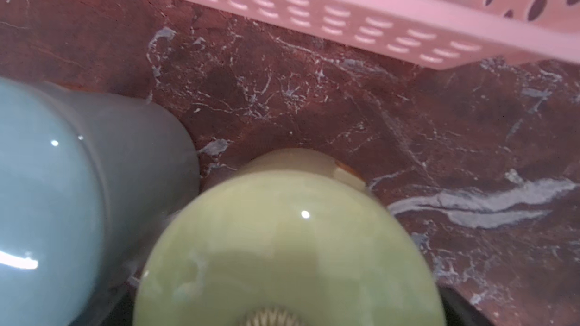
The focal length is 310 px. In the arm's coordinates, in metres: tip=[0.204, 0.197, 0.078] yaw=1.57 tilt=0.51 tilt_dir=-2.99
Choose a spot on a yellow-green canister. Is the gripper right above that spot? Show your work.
Yellow-green canister: at (289, 237)
Spot straight below the gripper: (279, 303)
Error right in the image ≈ 0.004 m
Error up in the image ≈ 0.026 m
Image right, in the arm's axes = (cos(yaw), sin(yaw)) = (cos(1.57), sin(1.57)) = (0.001, 1.000)
Image up, in the arm's axes = (-sin(yaw), cos(yaw)) = (-1.000, 0.001)
Move = error right × image right + error up × image up = 0.004 × (0.001, 1.000) + 0.026 × (-1.000, 0.001) = (-0.026, 0.004) m
Target = tip + move = (0.204, 0.197) + (-0.026, 0.004) = (0.178, 0.201) m
Length of the move = √((-0.026)² + 0.004²) = 0.026 m
Lined up (within 0.02 m)? 0.026 ≥ 0.02, so no
